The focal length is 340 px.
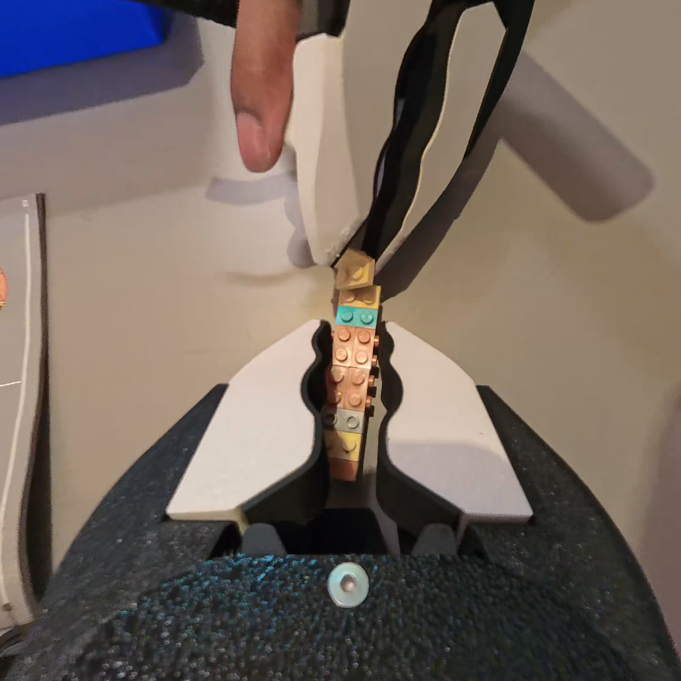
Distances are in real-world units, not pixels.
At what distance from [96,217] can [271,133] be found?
11.8cm

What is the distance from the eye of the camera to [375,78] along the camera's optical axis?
0.091 meters

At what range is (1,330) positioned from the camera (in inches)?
6.19

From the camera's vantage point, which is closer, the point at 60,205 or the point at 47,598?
the point at 47,598

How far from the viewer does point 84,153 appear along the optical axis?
0.593 ft

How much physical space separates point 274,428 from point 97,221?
0.157 metres

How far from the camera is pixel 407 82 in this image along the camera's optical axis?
0.395 ft

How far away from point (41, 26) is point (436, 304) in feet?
0.755

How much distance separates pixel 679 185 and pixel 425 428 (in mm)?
181

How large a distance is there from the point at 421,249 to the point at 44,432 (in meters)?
0.182

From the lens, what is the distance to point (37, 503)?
139mm

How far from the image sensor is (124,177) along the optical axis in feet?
0.577

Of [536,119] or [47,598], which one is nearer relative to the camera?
[47,598]

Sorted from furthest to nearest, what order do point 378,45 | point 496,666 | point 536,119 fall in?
point 536,119, point 378,45, point 496,666

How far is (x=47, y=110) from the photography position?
0.620 ft

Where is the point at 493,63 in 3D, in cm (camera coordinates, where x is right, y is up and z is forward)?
(5.3, 9.5, 11.9)

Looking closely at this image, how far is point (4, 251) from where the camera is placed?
0.551 feet

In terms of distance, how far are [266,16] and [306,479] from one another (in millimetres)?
114

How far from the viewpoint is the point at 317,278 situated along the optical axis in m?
0.155

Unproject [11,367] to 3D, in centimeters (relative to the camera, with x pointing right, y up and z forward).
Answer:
(-14.2, -1.3, 15.2)

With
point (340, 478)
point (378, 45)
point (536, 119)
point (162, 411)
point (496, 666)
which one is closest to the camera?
point (496, 666)

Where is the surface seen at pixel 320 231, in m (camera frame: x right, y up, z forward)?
(-0.006, 0.033, 0.107)

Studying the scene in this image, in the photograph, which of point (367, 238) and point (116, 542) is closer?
point (116, 542)
